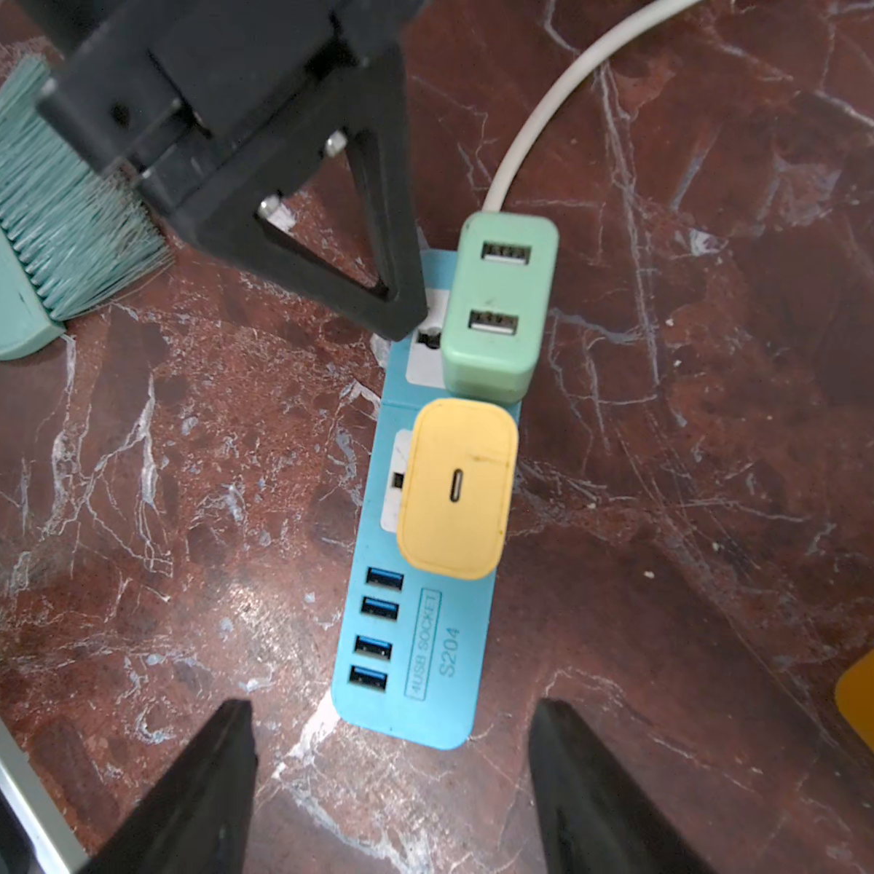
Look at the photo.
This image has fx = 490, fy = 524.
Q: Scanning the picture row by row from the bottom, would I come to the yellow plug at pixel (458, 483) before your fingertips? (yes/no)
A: No.
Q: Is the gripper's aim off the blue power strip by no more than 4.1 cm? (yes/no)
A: No
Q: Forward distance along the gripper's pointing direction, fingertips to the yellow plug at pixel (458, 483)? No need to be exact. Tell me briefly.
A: About 5 cm, forward only.
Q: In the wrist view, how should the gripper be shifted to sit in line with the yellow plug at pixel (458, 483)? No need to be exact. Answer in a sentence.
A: It needs 2 cm right and 2 cm up.
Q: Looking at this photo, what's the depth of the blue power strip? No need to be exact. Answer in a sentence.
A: That's 16 cm.
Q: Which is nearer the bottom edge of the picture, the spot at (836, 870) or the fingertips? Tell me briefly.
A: The spot at (836, 870) is closer to the bottom edge than the fingertips.
